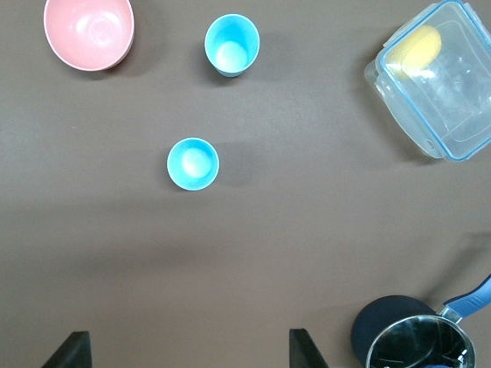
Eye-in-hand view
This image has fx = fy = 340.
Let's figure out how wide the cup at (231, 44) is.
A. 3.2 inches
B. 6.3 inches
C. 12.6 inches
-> A. 3.2 inches
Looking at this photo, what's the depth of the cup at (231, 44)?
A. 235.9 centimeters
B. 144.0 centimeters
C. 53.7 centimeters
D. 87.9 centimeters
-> C. 53.7 centimeters
